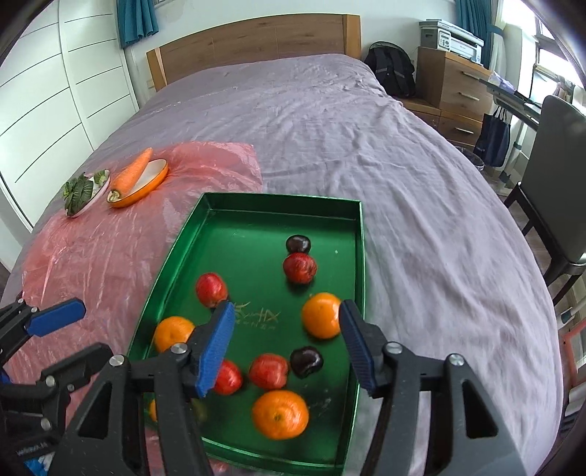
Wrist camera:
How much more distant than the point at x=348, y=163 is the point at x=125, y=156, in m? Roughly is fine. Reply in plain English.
Around 0.18 m deeper.
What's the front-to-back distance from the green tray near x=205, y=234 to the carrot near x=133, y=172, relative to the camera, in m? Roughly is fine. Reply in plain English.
0.12 m farther.
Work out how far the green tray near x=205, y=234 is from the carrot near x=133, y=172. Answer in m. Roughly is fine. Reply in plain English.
About 0.31 m apart.
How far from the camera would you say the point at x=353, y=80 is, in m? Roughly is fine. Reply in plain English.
Roughly 0.85 m from the viewpoint.
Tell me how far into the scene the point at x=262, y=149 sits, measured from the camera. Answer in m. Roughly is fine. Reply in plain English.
Its depth is about 0.44 m.
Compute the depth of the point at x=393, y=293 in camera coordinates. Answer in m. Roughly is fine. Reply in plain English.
It's roughly 0.21 m from the lens.
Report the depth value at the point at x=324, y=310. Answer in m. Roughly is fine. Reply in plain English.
The point at x=324, y=310 sits about 0.19 m away.
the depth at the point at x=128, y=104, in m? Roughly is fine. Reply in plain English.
Estimated at 1.25 m.
